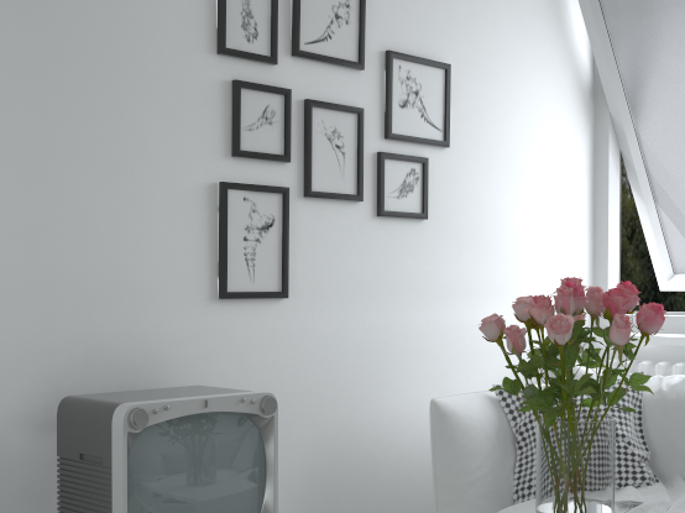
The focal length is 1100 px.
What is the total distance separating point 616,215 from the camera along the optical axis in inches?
163

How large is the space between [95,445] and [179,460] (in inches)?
7.0

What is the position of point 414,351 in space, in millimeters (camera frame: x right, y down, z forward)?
(228, 299, 3426)

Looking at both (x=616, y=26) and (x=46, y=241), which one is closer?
(x=46, y=241)

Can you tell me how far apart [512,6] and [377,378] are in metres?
1.41

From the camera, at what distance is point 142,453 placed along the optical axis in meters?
2.28

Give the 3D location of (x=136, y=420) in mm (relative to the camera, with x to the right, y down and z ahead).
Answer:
(-416, 333, 2224)

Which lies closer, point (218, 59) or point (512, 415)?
point (218, 59)

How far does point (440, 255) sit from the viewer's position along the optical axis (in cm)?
352

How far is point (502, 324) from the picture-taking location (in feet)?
7.42

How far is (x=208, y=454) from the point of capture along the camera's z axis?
7.82 ft

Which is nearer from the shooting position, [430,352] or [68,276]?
[68,276]

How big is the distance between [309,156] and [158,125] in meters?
0.50

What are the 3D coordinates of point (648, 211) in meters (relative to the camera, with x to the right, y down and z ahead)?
(1.19, -0.17, 4.22)

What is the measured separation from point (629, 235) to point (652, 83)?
501cm

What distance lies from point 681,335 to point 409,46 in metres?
1.38

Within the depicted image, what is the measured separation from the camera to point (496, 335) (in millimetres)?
2253

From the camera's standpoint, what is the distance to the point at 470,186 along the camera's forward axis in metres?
3.63

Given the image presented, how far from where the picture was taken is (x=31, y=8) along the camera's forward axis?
254 cm

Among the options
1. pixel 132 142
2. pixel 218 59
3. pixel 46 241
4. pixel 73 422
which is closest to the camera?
pixel 73 422

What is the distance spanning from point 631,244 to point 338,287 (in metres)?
6.07

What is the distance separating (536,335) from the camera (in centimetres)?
388

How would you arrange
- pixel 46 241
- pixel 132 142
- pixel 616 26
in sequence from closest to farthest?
pixel 46 241 → pixel 132 142 → pixel 616 26
